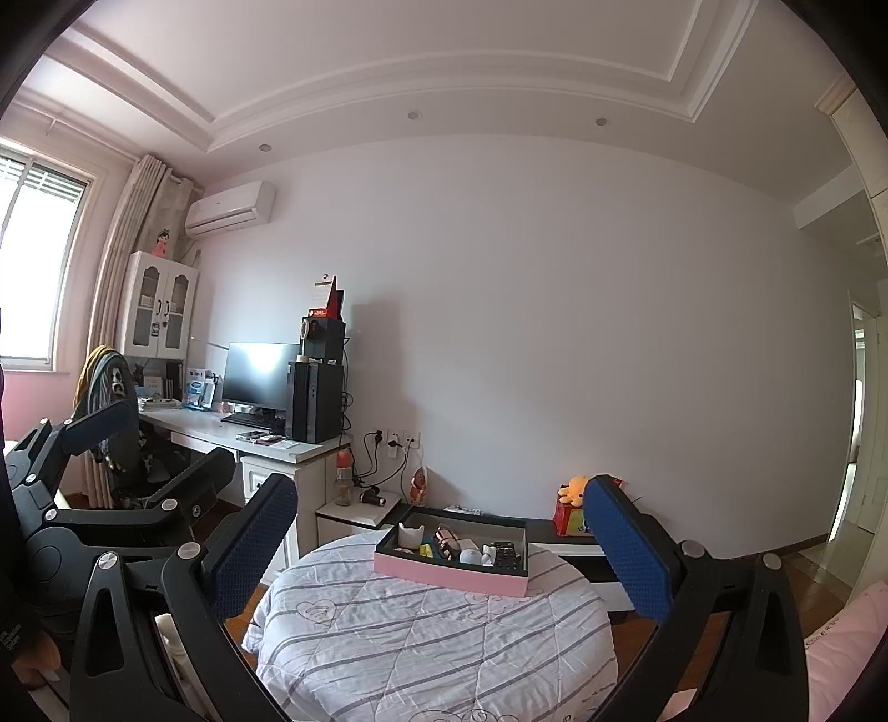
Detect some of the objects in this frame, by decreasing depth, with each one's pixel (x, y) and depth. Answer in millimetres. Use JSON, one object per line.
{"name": "white air conditioner", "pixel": [246, 205], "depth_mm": 1795}
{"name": "black computer monitor", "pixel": [256, 375], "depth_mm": 1737}
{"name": "black keyboard", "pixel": [255, 421], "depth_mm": 1685}
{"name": "black computer tower", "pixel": [314, 411], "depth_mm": 1461}
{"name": "white desk", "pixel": [311, 467], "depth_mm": 1368}
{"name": "pink and black box", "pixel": [482, 530], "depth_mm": 747}

